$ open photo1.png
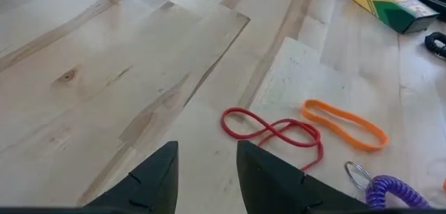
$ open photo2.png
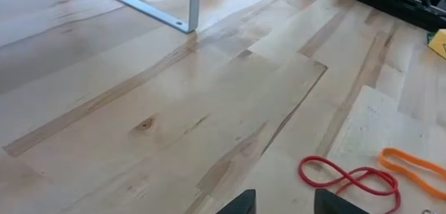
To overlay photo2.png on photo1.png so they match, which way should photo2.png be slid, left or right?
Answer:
left
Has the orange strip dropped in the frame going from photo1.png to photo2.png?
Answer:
yes
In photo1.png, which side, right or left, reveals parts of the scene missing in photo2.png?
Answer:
right
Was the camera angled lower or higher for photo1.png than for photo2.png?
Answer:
lower
